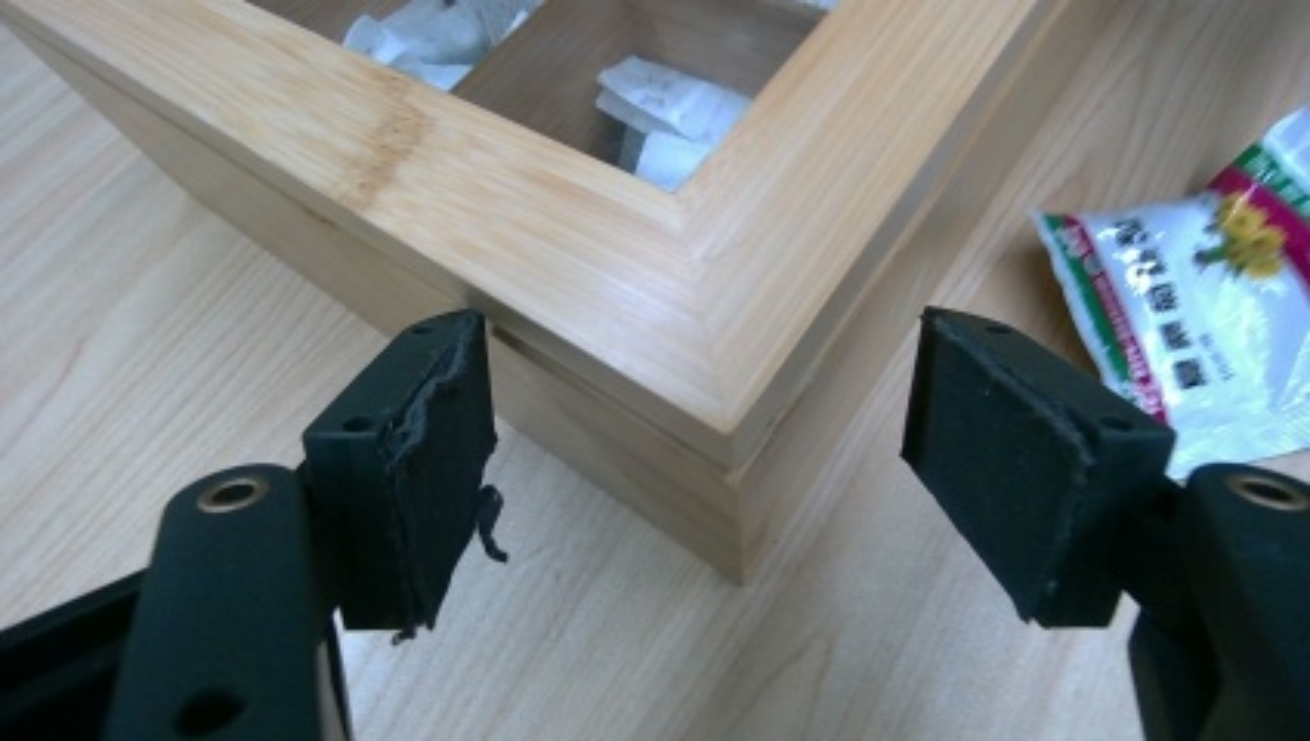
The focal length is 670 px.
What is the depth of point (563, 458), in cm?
16.3
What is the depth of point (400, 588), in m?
0.07
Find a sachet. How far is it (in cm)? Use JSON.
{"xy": [1191, 294], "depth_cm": 15.4}
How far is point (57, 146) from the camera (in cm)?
25.4
